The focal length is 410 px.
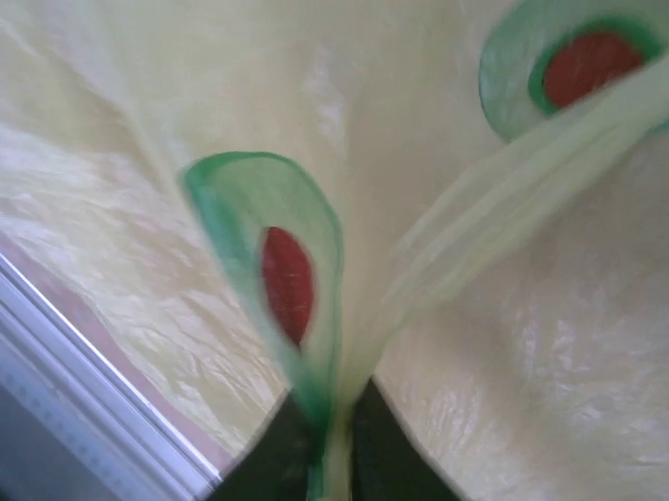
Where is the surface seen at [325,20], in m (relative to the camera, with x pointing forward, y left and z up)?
(0.112, 0.002, 0.062)

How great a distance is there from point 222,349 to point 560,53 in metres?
0.16

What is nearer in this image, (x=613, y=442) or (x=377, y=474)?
(x=377, y=474)

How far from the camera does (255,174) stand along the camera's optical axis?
14.5 centimetres

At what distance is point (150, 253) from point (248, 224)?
6.0 cm

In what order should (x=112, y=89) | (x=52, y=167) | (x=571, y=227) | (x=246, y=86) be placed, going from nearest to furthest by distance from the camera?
1. (x=571, y=227)
2. (x=246, y=86)
3. (x=112, y=89)
4. (x=52, y=167)

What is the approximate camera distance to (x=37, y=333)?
0.23 meters

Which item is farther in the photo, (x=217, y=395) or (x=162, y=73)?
(x=217, y=395)

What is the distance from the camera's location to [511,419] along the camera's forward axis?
133 millimetres

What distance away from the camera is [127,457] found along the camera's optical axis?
25.5 centimetres

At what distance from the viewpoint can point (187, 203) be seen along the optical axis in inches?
6.44

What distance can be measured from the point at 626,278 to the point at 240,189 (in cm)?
11.9

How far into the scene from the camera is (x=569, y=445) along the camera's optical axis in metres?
0.12

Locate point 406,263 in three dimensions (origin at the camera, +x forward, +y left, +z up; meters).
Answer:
(0.131, -0.024, -0.005)

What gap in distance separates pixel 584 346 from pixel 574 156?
0.05 metres

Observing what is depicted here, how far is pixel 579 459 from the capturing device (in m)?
0.12

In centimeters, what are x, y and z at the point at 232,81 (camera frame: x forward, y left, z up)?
(13.7, 3.3, 5.5)

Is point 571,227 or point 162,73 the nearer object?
point 571,227

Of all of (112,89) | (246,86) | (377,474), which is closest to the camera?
(377,474)

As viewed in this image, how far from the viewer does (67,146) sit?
0.594 ft

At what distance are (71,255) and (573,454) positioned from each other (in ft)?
0.72

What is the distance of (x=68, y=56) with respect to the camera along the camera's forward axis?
16.0 cm

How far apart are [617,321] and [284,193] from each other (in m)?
0.10
